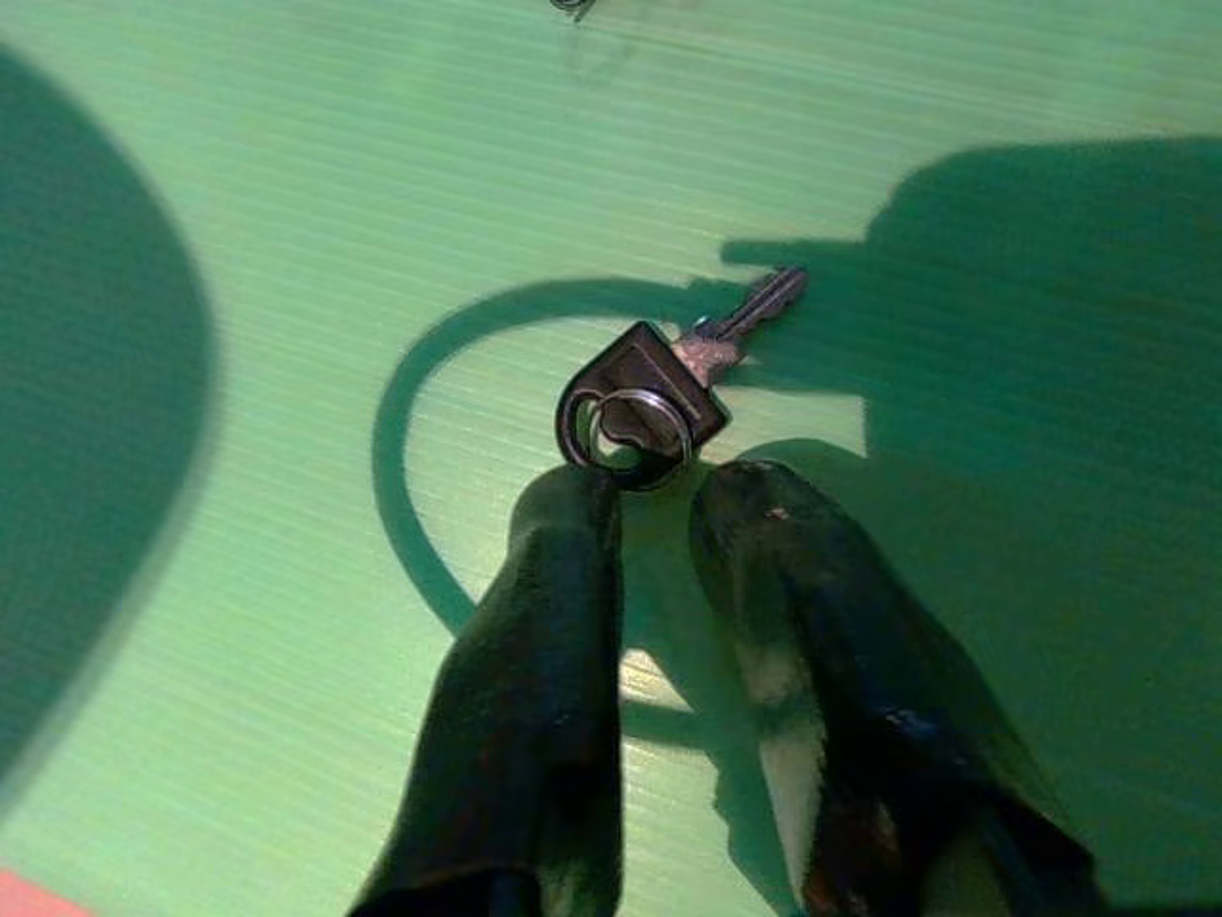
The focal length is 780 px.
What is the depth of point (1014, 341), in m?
0.103
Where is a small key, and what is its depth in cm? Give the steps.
Pixel: (642, 392)
Edges: (578, 463), (803, 270)
Span in the image = sqrt((803 - 578)**2 + (463 - 270)**2) = 296 px
Real span ~ 4.2 cm
Distance from the camera = focal length * real span / span in the image = 780 * 4.2 / 296 = 11.1 cm
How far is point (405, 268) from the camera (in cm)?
12.1
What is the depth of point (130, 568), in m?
0.138
